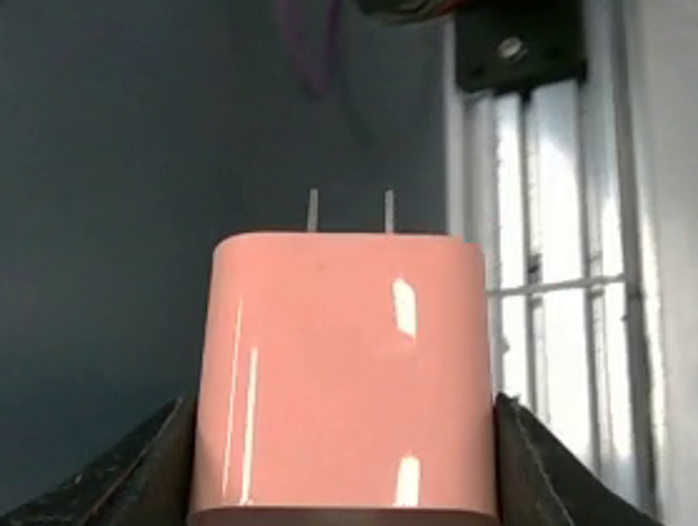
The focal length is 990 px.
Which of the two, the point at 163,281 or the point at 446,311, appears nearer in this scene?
the point at 446,311

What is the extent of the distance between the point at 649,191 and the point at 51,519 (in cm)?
40.5

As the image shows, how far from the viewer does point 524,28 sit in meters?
0.506

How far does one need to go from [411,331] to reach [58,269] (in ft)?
1.815

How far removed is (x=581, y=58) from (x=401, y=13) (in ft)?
0.393

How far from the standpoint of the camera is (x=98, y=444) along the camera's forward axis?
23.37 inches

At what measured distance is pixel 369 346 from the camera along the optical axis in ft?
0.445

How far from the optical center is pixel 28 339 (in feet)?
2.130

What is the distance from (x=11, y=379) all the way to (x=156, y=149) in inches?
7.03

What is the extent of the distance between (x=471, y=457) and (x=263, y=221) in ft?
1.486

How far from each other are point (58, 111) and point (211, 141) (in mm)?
149

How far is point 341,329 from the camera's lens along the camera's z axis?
137mm

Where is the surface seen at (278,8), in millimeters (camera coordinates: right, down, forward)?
(-43, -156, 612)

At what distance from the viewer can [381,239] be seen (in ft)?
0.477

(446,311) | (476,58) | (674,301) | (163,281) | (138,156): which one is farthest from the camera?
(138,156)

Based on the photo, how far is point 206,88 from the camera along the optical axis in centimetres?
62.7

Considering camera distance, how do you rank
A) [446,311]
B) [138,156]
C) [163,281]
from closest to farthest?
1. [446,311]
2. [163,281]
3. [138,156]

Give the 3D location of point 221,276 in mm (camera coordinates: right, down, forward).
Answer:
(-19, 2, 146)

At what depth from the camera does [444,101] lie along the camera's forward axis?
0.531 m

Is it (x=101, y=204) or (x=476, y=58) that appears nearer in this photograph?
(x=476, y=58)

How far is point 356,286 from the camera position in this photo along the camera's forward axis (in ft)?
0.462

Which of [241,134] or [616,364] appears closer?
[616,364]

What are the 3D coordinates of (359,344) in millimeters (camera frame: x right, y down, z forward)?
(1, 11, 136)
